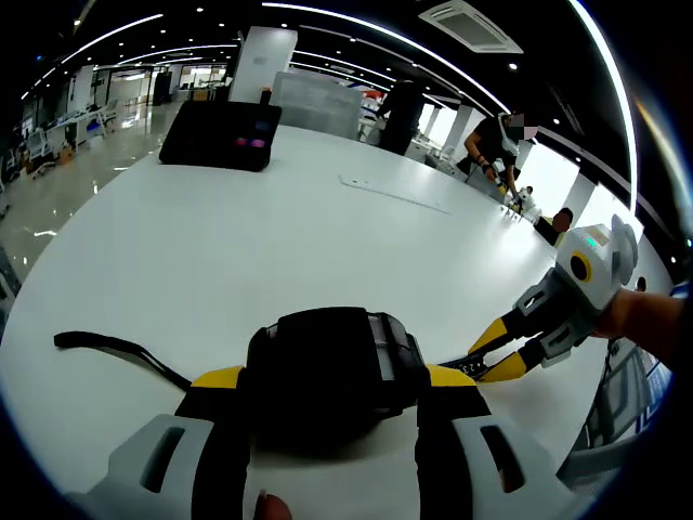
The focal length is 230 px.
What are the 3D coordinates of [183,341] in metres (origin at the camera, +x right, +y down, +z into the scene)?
(-0.116, 0.059, 0.134)

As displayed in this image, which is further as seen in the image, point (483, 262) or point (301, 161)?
point (301, 161)

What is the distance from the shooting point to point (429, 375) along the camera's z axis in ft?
0.284

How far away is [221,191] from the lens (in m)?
0.306

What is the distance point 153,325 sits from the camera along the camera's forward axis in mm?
132

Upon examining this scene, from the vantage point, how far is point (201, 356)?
132 millimetres

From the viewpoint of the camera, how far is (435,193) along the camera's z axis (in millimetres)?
661

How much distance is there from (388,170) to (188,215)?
1.961 feet

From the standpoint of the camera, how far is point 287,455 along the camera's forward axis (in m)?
0.099

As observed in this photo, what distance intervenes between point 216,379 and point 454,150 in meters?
6.035

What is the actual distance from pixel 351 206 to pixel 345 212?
0.032 meters

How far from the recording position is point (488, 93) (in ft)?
9.686

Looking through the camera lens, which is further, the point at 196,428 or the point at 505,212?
the point at 505,212

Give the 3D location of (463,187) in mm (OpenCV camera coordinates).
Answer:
(648, -391, 1023)

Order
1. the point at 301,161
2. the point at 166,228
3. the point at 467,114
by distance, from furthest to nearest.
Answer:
1. the point at 467,114
2. the point at 301,161
3. the point at 166,228

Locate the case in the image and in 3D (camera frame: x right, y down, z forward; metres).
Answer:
[330, 366], at (-0.003, 0.037, 0.075)

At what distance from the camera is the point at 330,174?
1.557 ft

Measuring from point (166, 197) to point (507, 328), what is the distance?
18.21 inches
